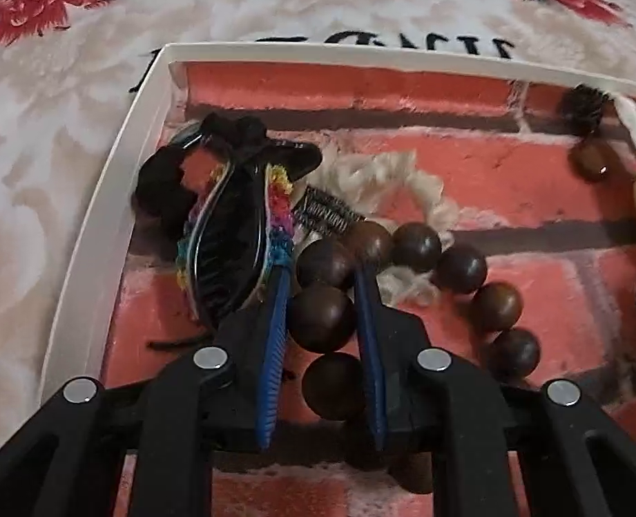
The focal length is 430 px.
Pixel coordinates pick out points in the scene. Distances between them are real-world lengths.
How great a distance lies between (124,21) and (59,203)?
19.1cm

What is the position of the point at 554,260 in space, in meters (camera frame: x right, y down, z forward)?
(0.107, 0.005, 0.175)

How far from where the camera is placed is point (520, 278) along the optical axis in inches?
6.68

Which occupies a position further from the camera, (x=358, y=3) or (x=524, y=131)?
(x=358, y=3)

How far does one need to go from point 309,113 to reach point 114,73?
13.5 centimetres

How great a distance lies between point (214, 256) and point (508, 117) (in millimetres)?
195

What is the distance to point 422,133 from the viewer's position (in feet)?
0.70

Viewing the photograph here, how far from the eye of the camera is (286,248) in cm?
13.9

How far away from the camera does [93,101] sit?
8.66 inches

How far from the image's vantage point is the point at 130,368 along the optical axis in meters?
0.14

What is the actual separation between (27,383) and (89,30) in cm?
27.9

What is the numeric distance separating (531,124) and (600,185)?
5.8 cm

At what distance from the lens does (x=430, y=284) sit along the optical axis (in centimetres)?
15.2

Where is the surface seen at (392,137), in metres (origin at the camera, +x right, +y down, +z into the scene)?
(0.039, -0.061, 0.211)

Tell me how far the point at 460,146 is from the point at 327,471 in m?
0.17

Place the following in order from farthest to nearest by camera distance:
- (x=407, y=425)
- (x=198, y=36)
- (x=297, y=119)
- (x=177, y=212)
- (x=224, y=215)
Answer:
(x=198, y=36), (x=297, y=119), (x=177, y=212), (x=224, y=215), (x=407, y=425)

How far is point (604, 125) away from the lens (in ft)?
0.76

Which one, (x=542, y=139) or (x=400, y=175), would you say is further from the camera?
(x=542, y=139)

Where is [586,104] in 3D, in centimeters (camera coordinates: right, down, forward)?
(16.8, -8.7, 21.4)

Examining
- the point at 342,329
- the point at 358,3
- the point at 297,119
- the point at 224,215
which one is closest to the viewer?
the point at 342,329

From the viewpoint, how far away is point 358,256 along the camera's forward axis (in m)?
0.14

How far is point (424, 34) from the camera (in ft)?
0.90

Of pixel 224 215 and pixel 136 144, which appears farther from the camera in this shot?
pixel 136 144
